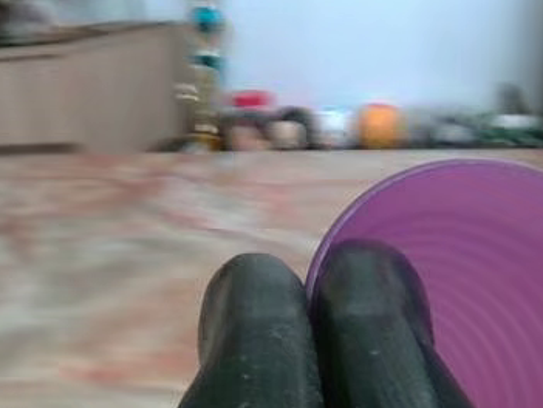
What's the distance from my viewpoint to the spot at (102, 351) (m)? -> 0.383m.
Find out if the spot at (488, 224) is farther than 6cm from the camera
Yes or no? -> Yes.
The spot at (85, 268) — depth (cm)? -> 50.1cm.
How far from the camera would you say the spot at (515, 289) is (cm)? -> 13.3cm.
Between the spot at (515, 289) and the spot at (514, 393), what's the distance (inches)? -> 0.9in.
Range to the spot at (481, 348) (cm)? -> 13.7cm.
